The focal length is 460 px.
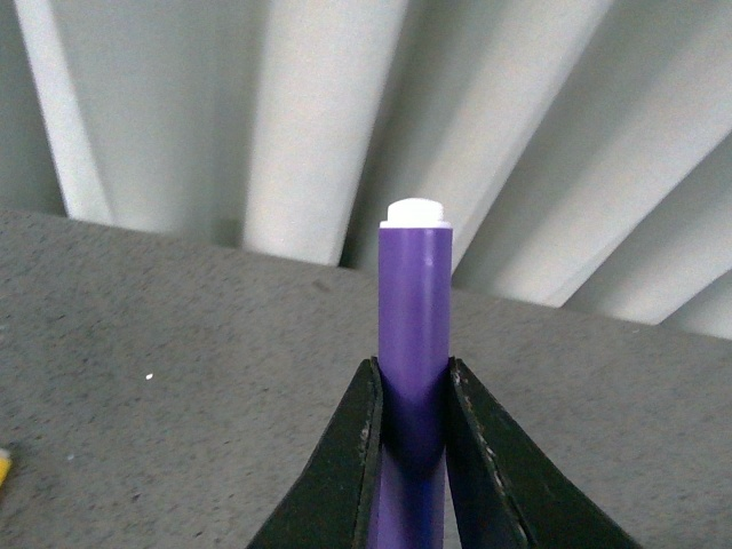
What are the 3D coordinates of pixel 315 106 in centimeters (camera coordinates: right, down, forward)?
(-3.3, -11.3, 29.6)

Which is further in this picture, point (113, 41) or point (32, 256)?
point (32, 256)

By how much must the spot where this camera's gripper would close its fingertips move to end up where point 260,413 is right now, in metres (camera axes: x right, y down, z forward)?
(-0.079, 0.067, 0.201)

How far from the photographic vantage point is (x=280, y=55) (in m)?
0.283

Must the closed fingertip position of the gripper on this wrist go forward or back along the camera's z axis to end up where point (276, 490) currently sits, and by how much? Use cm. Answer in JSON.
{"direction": "forward", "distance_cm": 17.1}

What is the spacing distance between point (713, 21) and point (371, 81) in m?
0.211

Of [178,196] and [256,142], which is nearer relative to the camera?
[256,142]

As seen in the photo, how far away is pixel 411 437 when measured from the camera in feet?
0.293

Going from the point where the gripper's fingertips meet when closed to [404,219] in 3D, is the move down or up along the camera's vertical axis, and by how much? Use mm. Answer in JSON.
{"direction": "up", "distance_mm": 33}

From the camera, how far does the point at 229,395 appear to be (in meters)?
0.306

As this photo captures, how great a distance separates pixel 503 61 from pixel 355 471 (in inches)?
11.09

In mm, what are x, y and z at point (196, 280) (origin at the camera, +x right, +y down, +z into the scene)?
(-136, 0, 365)

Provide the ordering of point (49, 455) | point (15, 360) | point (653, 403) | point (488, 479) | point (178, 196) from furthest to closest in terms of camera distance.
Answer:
point (653, 403) > point (178, 196) > point (15, 360) > point (49, 455) > point (488, 479)

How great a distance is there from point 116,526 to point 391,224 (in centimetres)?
24.7

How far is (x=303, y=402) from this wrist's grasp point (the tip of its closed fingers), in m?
0.231

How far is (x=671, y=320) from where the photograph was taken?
512 millimetres

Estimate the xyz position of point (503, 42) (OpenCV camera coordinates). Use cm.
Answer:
(8.3, -14.3, 27.3)

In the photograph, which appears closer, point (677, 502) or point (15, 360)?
point (15, 360)

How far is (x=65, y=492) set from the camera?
0.799ft

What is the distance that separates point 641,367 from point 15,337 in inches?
20.31

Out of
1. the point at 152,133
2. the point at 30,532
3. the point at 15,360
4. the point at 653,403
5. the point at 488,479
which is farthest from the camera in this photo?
the point at 653,403

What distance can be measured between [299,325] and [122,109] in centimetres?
19.5

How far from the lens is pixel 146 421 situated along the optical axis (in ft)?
0.917

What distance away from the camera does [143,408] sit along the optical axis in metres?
0.285

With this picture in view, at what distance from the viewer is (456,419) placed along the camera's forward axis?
83mm

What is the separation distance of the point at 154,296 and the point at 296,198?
13.1cm

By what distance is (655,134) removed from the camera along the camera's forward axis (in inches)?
12.63
